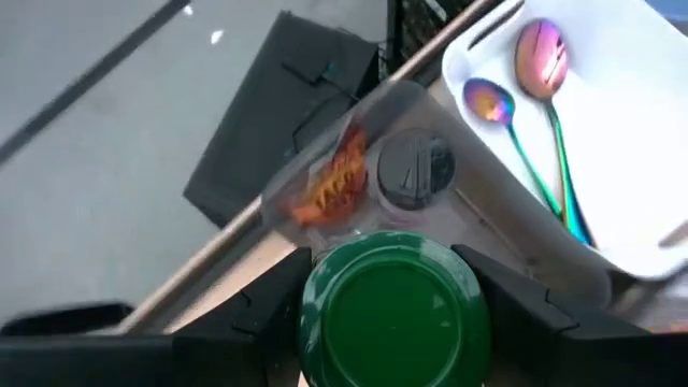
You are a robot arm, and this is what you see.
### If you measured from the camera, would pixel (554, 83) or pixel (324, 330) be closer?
pixel (324, 330)

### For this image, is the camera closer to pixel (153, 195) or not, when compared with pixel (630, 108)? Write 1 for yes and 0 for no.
0

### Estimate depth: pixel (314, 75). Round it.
~28 inches

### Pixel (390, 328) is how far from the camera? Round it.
~3 inches

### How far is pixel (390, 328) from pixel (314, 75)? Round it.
~28 inches

